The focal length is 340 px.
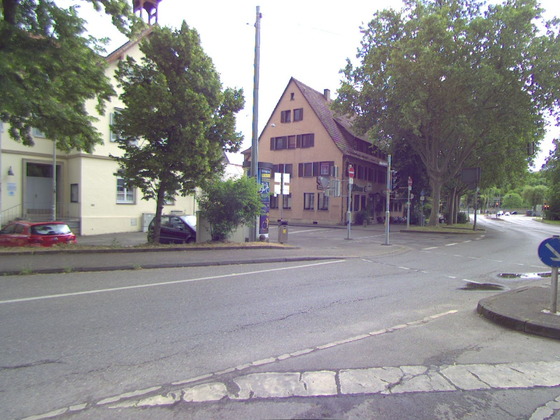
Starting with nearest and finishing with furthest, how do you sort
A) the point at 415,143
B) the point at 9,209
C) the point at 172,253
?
the point at 172,253 < the point at 9,209 < the point at 415,143

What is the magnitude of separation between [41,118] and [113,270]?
8.35 meters

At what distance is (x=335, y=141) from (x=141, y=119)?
24.8m

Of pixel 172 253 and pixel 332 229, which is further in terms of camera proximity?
pixel 332 229

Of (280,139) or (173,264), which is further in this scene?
(280,139)

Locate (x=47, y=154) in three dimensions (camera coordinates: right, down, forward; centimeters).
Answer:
(-1414, -328, 2219)

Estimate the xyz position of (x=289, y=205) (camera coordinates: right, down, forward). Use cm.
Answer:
(101, -46, 3573)

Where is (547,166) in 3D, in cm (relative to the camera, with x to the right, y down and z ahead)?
(5758, -912, 7019)

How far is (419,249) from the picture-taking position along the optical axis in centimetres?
1341

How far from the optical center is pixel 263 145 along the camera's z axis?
37.6 m

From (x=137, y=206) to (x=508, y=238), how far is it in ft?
76.6

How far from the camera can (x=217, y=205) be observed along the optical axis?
13105mm

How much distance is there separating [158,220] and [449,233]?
1881cm

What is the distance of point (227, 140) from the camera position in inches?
462

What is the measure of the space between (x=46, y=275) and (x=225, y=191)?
5.73m

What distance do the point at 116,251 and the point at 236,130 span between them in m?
5.13

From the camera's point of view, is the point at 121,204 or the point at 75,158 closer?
the point at 75,158

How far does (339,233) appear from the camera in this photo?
70.5ft

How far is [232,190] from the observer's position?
11904mm

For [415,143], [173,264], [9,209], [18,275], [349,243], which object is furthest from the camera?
[415,143]

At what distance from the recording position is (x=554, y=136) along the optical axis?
71205mm

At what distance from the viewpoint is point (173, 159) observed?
1096 centimetres

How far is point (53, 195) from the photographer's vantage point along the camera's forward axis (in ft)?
66.1
